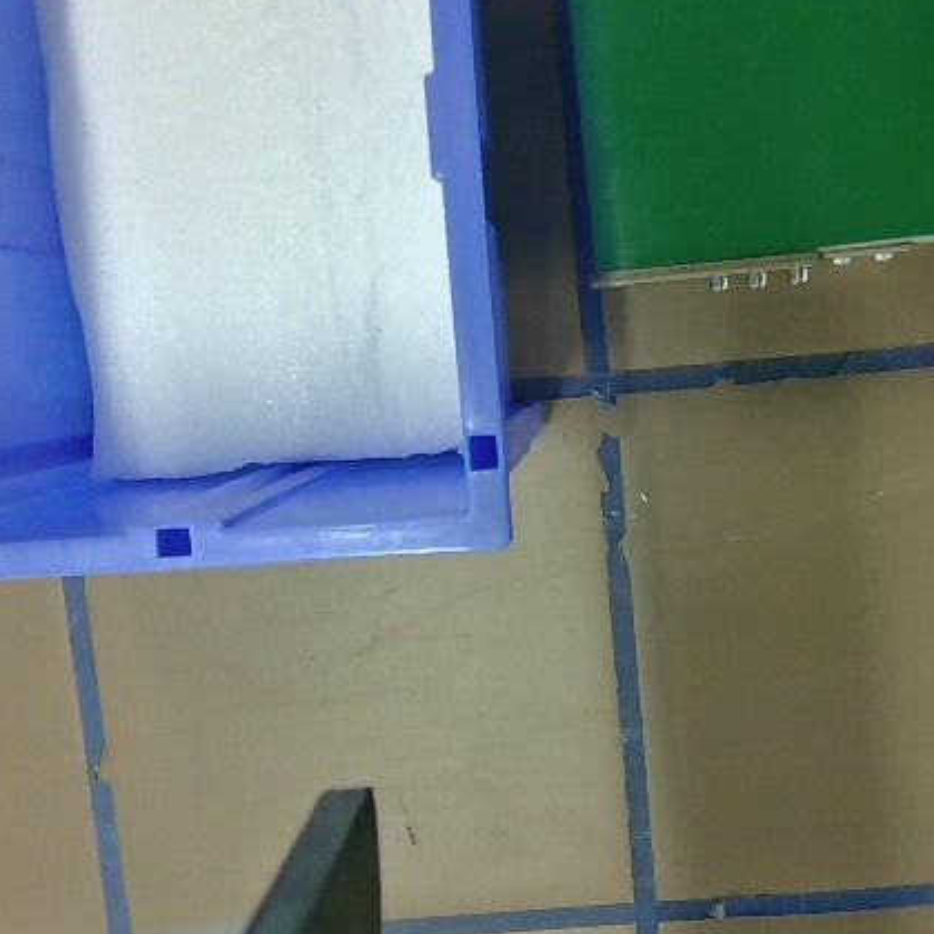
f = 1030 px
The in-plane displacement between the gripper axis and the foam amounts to 155 mm to the left and 182 mm up.
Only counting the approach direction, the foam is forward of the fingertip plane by 258 mm.
